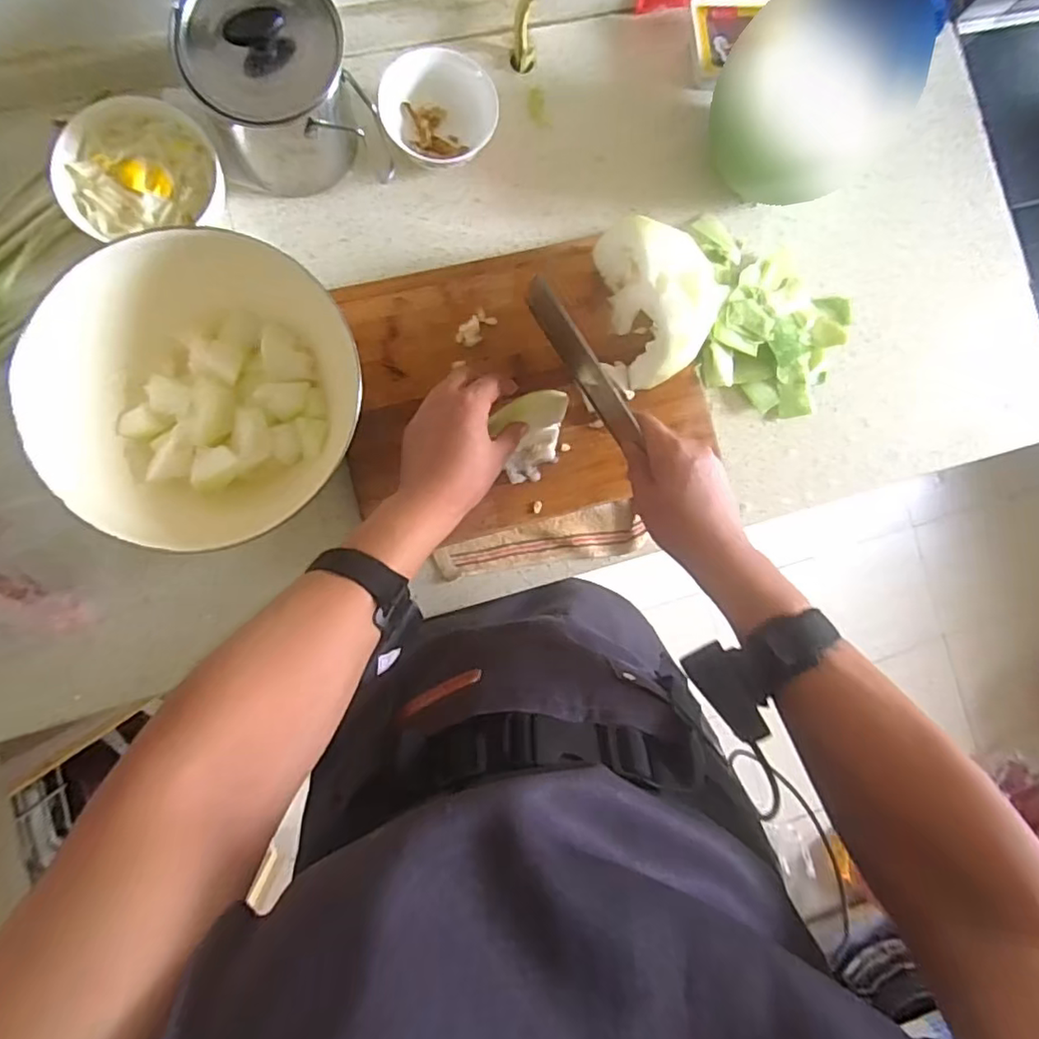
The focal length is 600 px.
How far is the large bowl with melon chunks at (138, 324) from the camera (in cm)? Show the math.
Edges: (8, 390), (361, 390)
Physical size ≈ 32.0 cm
Apparent size = 361 - 8 = 353 px
Distance from the camera = focal length · physical size / apparent size = 600 · 32.0 / 353 = 54.4 cm
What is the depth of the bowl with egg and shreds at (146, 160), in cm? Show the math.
Edges: (47, 169), (221, 170)
Physical size ≈ 16.6 cm
Apparent size = √((221 - 47)² + (170 - 169)²) = 174 px
Distance from the camera = focal length · physical size / apparent size = 600 · 16.6 / 174 = 57.2 cm
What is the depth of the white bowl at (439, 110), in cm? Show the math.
Edges: (377, 106), (499, 106)
Physical size ≈ 12.4 cm
Apparent size = 499 - 377 = 122 px
Distance from the camera = focal length · physical size / apparent size = 600 · 12.4 / 122 = 61.0 cm
